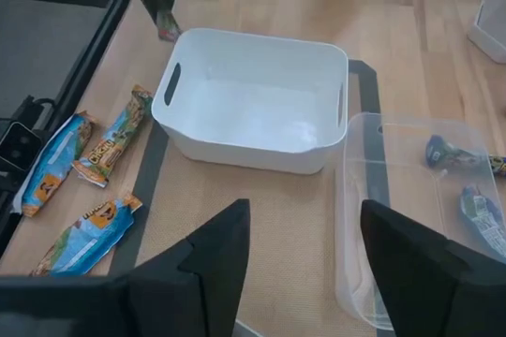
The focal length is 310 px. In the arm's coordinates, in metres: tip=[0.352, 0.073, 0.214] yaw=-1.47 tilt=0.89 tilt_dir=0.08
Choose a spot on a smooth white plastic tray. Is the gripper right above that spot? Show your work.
Smooth white plastic tray: at (251, 102)
Where the gripper would land: (281, 300)
Error right in the image ≈ -0.041 m
Error up in the image ≈ 0.241 m
Image right, in the arm's axes = (cos(yaw), sin(yaw)) = (cos(-1.47), sin(-1.47)) = (0.101, -0.995)
Image up, in the arm's axes = (-sin(yaw), cos(yaw)) = (0.995, 0.101)
Move = error right · image right + error up · image up = -0.041 · (0.101, -0.995) + 0.241 · (0.995, 0.101) = (0.236, 0.065) m
Goal = tip + move = (0.352, 0.073) + (0.236, 0.065) = (0.588, 0.138) m
Distance to move = √(0.236² + 0.065²) = 0.245 m
Lined up (within 0.02 m)? 0.245 ≥ 0.02, so no
